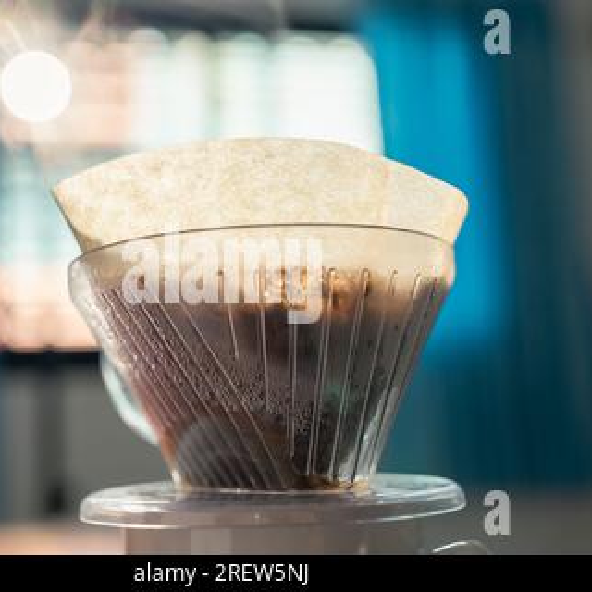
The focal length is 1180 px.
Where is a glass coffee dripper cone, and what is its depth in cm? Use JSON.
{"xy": [267, 343], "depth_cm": 34.8}
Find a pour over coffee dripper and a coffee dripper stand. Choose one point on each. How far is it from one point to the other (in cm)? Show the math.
Pour over coffee dripper: pixel (263, 339), depth ≈ 34.8 cm
Coffee dripper stand: pixel (272, 511), depth ≈ 33.5 cm
Offset in the image plane ≈ 4.8 cm
Depth offset = 34.8 - 33.5 = 1.3 cm
Total distance = √(offset in the image plane² + depth offset²) = √(4.8² + 1.3²) = 5.0 cm
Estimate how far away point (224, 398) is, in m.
0.36
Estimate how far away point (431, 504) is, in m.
0.35
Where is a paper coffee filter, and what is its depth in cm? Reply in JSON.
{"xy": [254, 191], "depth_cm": 36.0}
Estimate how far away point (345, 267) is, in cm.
34.9
